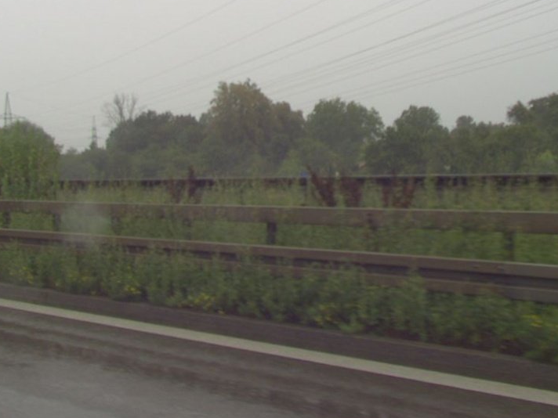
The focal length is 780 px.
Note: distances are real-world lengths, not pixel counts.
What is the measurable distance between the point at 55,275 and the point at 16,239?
1.26 metres

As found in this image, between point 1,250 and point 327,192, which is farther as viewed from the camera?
point 1,250

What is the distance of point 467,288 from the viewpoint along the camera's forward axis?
6.84 m

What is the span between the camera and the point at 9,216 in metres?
13.2

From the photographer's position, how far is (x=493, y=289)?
22.5 ft

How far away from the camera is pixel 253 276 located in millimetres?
8402

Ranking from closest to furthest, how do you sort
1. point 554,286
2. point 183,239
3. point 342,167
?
point 554,286, point 342,167, point 183,239

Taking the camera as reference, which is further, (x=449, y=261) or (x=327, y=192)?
(x=327, y=192)

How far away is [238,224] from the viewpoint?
8.93 metres

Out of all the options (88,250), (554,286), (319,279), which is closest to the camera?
(554,286)

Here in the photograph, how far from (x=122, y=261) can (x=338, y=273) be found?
10.4 feet

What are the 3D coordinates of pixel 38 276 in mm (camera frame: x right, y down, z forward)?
(-3271, 892, 10484)

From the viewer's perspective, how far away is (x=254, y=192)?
34.8 feet

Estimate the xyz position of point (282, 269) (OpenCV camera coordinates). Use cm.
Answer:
(3, 60, 818)

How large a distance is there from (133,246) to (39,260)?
77.2 inches

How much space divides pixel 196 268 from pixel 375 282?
7.59ft

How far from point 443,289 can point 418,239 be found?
26.7 inches

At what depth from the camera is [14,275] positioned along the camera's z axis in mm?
11005

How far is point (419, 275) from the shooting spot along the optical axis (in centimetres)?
729

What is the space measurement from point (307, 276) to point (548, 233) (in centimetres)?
231

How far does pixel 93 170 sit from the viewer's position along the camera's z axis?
554 inches

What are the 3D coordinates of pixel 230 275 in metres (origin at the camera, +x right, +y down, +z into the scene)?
(-0.55, 0.71, 8.62)

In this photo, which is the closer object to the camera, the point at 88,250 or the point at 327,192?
the point at 327,192
